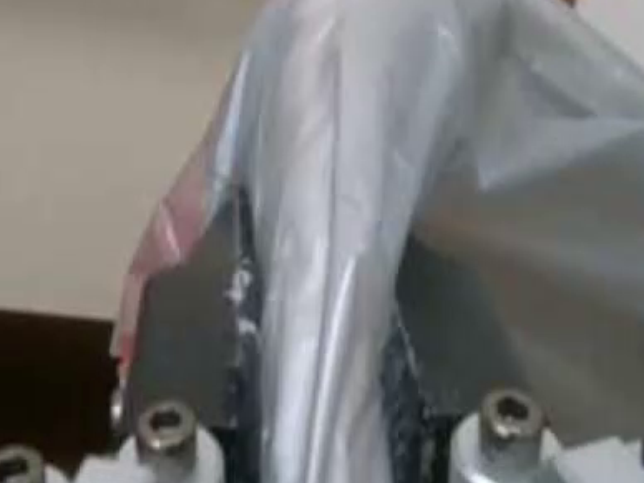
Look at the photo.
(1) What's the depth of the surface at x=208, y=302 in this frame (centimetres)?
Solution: 11.9cm.
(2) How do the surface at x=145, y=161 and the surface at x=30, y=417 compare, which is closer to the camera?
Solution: The surface at x=145, y=161.
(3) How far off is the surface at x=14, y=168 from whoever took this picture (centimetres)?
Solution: 34.9cm.
